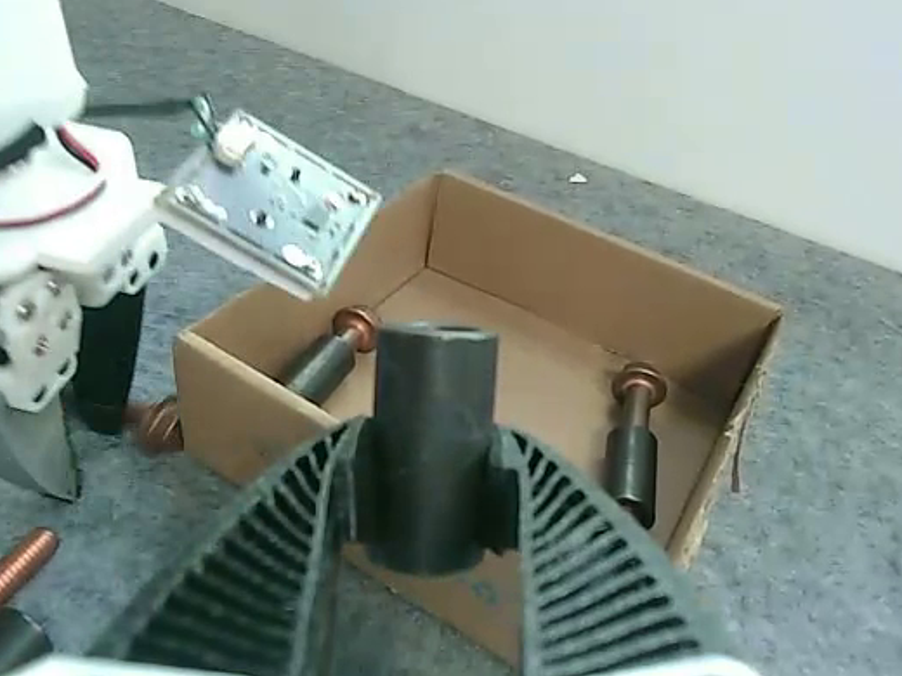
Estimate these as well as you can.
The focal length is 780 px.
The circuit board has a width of 40 millimetres.
